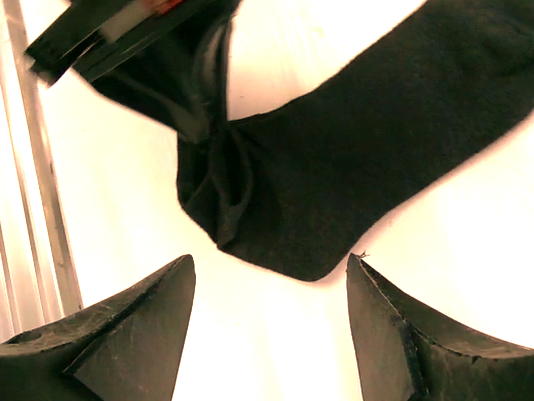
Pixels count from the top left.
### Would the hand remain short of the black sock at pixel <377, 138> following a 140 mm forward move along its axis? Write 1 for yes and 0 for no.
0

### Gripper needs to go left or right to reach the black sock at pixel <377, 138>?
right

